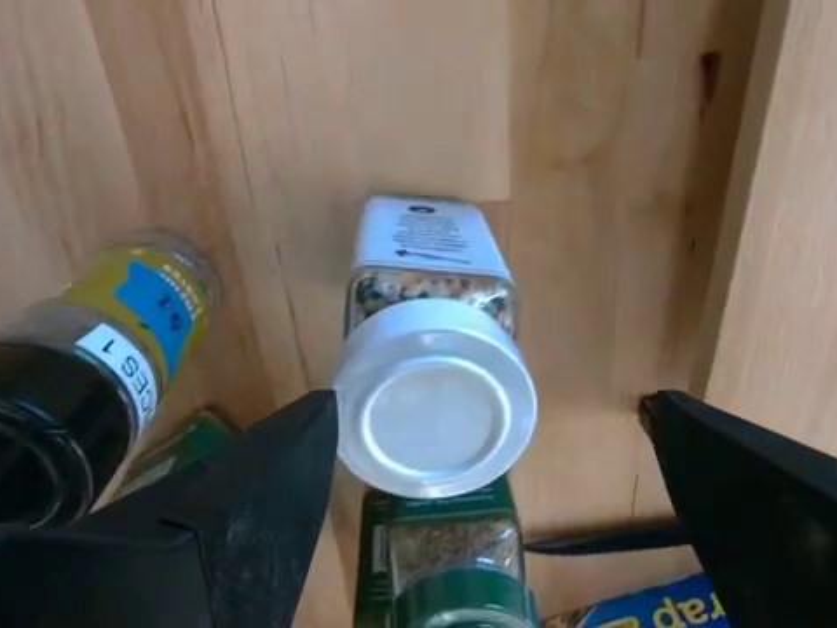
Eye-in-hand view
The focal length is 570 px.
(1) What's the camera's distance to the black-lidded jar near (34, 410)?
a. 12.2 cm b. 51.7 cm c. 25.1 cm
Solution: a
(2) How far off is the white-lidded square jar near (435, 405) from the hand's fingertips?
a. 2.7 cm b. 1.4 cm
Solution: b
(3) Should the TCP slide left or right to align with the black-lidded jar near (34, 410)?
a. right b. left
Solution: b
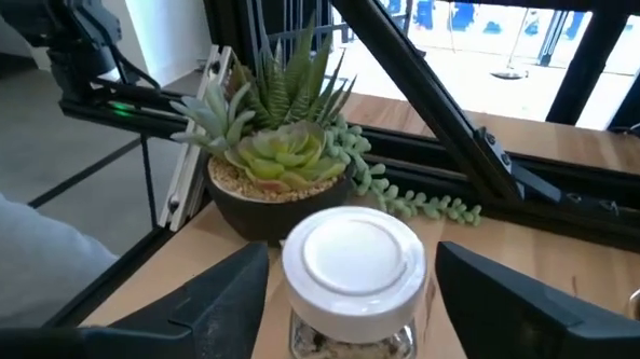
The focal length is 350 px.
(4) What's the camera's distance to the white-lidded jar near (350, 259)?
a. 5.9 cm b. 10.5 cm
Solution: b
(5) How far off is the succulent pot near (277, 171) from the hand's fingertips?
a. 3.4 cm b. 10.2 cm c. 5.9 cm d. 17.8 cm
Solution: b
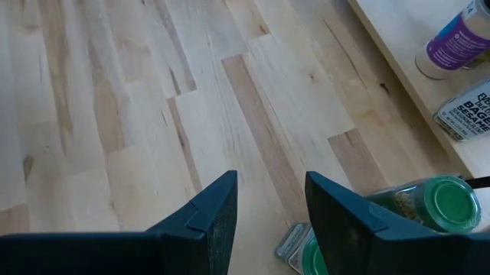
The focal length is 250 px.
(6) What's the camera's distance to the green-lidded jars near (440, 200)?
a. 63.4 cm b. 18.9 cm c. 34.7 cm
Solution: b
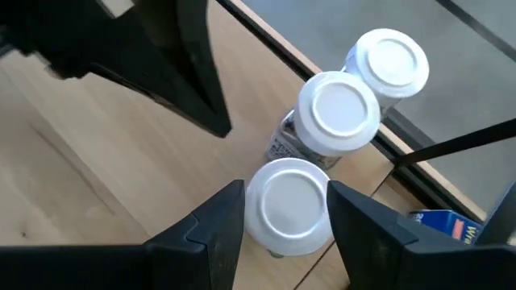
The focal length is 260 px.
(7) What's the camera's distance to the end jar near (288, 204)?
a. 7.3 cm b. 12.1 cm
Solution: b
